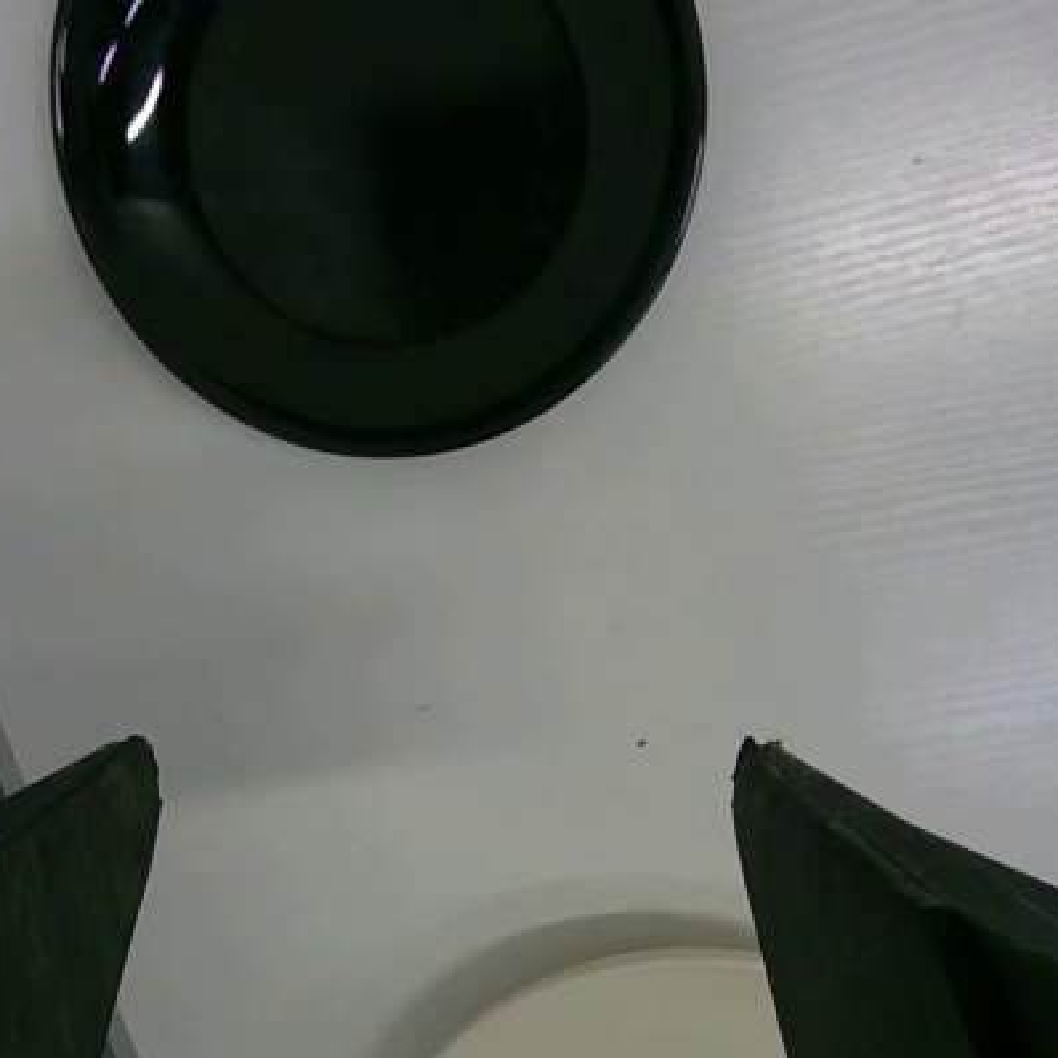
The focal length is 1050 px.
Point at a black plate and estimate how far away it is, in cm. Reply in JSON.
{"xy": [381, 219], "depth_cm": 25.0}
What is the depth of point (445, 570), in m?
0.29
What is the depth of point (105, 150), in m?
0.24
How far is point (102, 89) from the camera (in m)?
0.24
